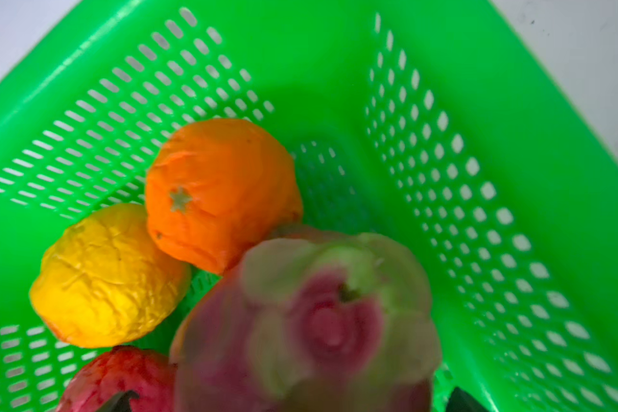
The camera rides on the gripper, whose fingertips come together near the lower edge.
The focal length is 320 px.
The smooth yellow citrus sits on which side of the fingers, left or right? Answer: left
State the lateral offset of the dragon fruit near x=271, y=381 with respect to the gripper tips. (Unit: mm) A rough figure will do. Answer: left 4
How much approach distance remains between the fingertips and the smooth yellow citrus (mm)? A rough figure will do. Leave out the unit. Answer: 57
